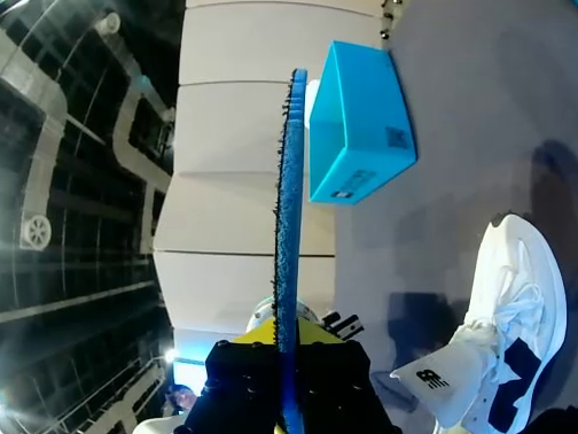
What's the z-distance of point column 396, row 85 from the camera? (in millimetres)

421 mm

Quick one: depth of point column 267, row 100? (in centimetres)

183.8 cm

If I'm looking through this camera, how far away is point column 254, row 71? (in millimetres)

1751 mm

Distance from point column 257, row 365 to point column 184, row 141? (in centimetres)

210.9 cm

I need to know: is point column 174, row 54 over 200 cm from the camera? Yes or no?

yes

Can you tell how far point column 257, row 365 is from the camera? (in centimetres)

7.1 cm

